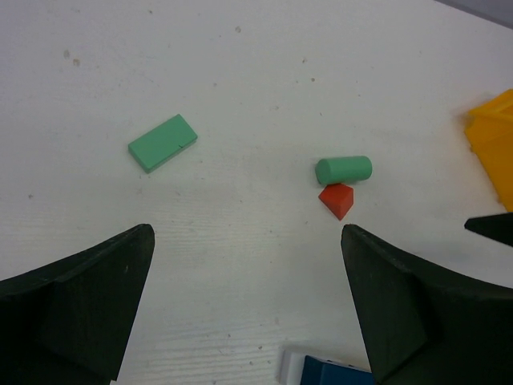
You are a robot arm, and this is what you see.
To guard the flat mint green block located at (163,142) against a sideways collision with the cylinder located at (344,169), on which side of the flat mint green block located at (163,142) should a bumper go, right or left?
Right
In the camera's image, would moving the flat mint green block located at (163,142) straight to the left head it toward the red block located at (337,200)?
No
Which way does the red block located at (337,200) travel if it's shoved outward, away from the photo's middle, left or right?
Right
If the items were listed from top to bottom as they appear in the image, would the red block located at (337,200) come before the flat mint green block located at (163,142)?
No
